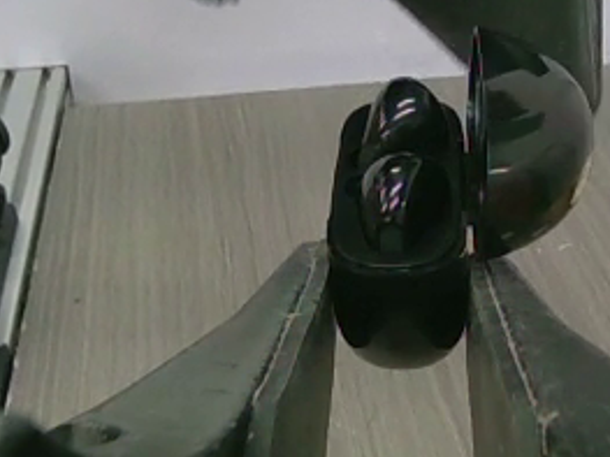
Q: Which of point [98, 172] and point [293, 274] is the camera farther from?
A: The more distant is point [98, 172].
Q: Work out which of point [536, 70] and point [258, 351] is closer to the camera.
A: Point [258, 351] is nearer.
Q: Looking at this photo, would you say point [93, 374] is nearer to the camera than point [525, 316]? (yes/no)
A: no
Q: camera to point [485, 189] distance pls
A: Roughly 121 millimeters from the viewpoint.
